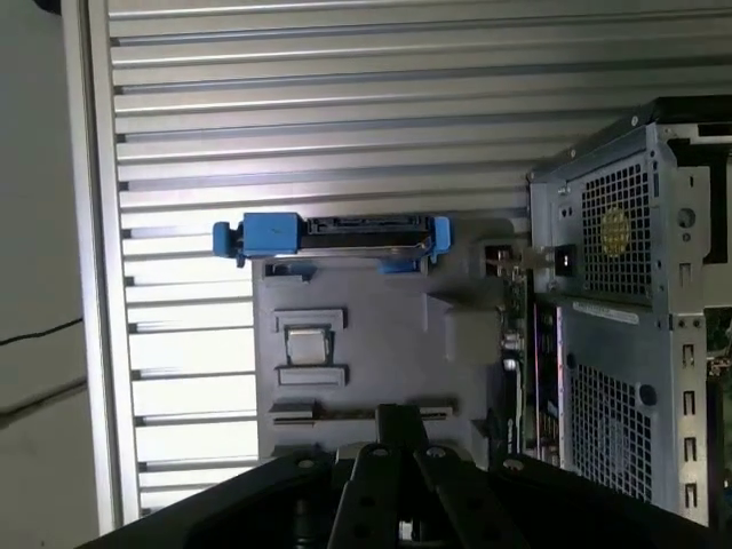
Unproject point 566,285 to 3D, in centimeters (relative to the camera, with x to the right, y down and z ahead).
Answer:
(15.2, 0.4, 34.2)

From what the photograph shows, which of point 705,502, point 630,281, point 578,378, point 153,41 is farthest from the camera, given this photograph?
point 153,41

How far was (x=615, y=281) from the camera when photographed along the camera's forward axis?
0.902ft

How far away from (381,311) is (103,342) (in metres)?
0.233

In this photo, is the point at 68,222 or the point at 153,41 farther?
the point at 68,222

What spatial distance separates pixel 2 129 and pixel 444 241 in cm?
133.3

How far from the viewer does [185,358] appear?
37.8 cm

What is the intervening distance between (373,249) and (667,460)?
0.574ft

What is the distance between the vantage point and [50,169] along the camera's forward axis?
109.7cm

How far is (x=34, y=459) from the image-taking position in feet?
3.503

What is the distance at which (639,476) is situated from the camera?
238 mm

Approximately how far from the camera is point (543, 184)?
0.361 metres

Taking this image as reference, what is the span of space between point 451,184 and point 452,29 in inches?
5.09

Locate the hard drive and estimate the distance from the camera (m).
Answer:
[332,235], 0.223 m

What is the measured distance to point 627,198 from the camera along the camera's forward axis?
0.264m

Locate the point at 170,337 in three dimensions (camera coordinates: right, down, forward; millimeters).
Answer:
(-164, 49, 377)

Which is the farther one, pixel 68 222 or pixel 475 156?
pixel 68 222

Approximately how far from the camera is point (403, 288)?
0.370m
